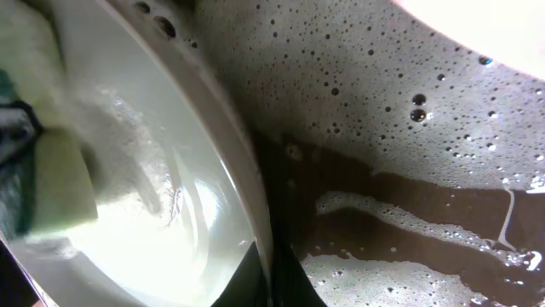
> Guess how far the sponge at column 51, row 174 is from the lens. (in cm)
It's roughly 11.5 cm from the lens.
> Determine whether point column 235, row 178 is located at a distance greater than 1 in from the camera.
yes
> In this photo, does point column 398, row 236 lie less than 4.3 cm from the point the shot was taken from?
no
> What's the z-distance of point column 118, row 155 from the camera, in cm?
It's roughly 11.6 cm from the lens.
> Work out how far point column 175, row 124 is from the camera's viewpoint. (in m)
Around 0.096 m.
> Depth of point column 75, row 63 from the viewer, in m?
Looks like 0.107 m.
